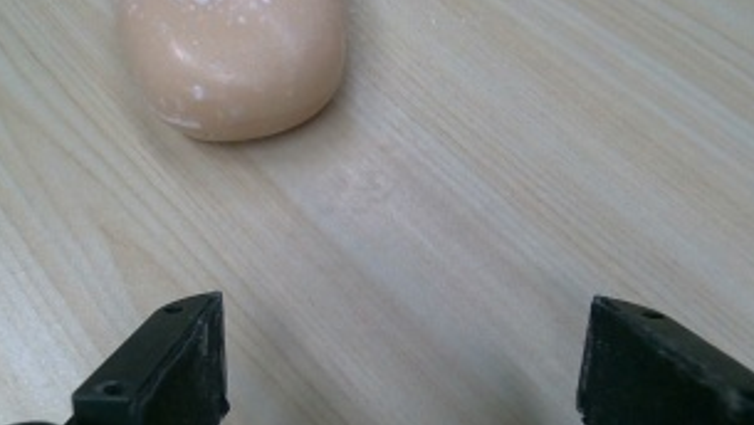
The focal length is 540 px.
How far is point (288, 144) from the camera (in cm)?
14.0
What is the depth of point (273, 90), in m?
0.122
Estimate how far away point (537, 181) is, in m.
0.135
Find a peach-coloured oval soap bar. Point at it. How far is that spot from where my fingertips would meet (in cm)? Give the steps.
Where the fingertips would meet: pixel (392, 317), depth ≈ 11.2 cm
Peach-coloured oval soap bar: pixel (233, 50), depth ≈ 12.0 cm
Forward = object depth − fingertip depth = 12.0 − 11.2 = 0.8 cm
Right of the fingertips ≈ -3.5 cm
Down from the fingertips ≈ -5.9 cm
Straight-line distance = √(forward² + right² + down²) = √(0.8² + (-3.5)² + (-5.9)²) = 6.9 cm
